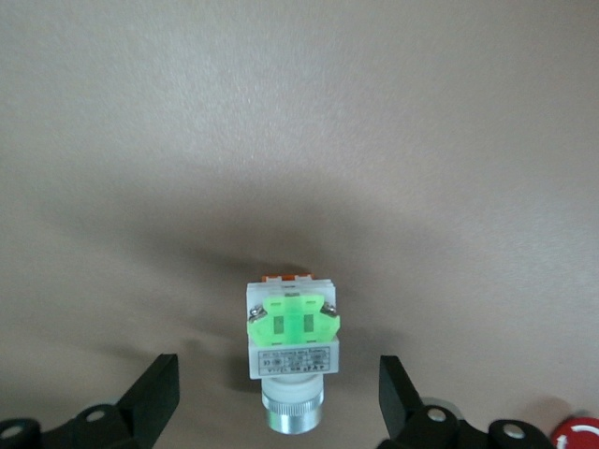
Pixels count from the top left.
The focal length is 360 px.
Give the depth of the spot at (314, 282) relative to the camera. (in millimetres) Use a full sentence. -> Seen from the camera, the spot at (314, 282) lies at a depth of 149 mm.
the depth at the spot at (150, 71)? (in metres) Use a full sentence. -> The spot at (150, 71) has a depth from the camera of 0.143 m.
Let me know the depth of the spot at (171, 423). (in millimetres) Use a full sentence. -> Seen from the camera, the spot at (171, 423) lies at a depth of 177 mm.
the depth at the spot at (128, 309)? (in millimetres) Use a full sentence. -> The depth of the spot at (128, 309) is 162 mm.
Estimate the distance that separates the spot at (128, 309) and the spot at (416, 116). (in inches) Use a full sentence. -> The distance from the spot at (128, 309) to the spot at (416, 116) is 6.1 in.
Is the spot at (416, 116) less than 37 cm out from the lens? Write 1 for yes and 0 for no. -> 1
